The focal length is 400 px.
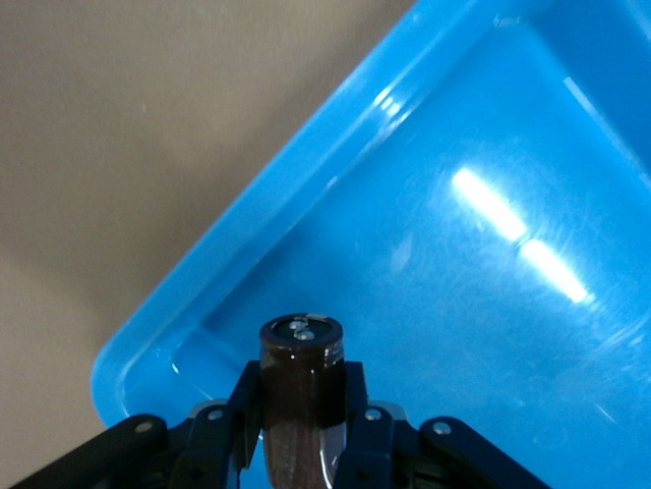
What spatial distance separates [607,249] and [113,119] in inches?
8.57

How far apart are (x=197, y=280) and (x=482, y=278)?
0.12 meters

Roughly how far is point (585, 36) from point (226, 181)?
14.4 cm

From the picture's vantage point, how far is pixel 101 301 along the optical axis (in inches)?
7.37

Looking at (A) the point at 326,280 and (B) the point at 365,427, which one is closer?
(B) the point at 365,427

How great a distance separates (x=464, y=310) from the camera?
181 mm

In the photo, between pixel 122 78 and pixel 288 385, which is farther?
pixel 122 78

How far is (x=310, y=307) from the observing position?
18.1 cm

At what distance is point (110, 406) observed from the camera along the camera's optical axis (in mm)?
167

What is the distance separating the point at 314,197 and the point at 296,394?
78 mm

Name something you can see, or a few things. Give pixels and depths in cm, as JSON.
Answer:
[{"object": "electrolytic capacitor", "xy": [300, 393], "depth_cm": 13.2}]

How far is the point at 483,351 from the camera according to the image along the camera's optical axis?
18.7cm

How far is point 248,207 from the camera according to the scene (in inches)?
5.47

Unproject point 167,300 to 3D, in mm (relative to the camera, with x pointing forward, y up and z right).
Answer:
(151, -20, -62)

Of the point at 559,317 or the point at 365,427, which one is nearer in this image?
the point at 365,427

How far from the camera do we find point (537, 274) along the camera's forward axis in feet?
0.57

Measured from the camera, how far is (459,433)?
0.350ft

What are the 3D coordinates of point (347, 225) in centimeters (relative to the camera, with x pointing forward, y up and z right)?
(16.9, 1.0, 0.8)
